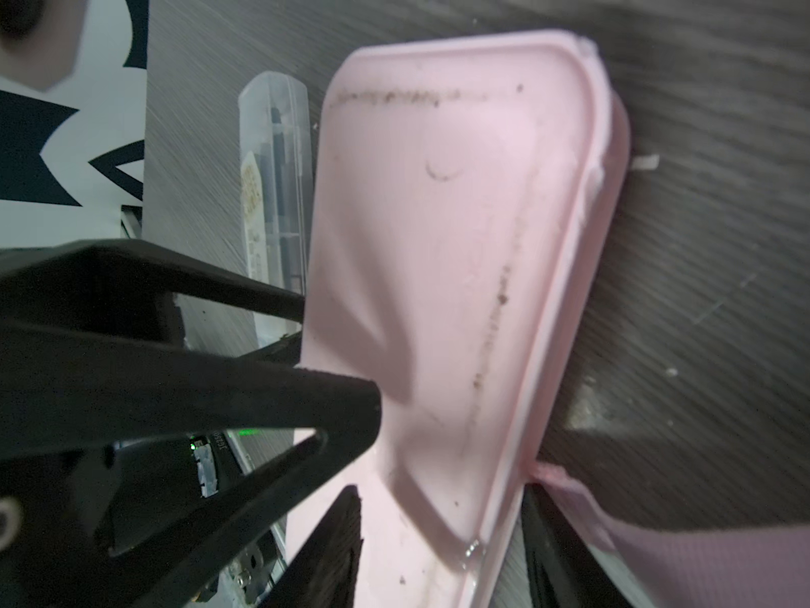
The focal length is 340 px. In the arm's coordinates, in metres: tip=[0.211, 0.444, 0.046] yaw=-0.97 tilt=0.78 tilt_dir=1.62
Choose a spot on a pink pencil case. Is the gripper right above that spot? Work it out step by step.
Pink pencil case: pixel (476, 134)
Spot straight below the gripper: (444, 498)
Offset right in the picture ≈ 0.014 m
Offset up in the picture ≈ 0.086 m
Picture right, in the arm's axes = (cos(yaw), sin(yaw)) = (cos(-0.97), sin(-0.97)) = (0.565, -0.825)
Picture up, in the arm's axes = (-sin(yaw), cos(yaw)) = (0.825, 0.565)
Move = offset right · picture right + offset up · picture up = 0.014 · (0.565, -0.825) + 0.086 · (0.825, 0.565) = (0.079, 0.037) m
Goal = tip + move = (0.211, 0.444) + (0.079, 0.037) = (0.290, 0.481) m
Length of the move = √(0.079² + 0.037²) = 0.087 m
Lined up (within 0.02 m)? 0.087 ≥ 0.02, so no
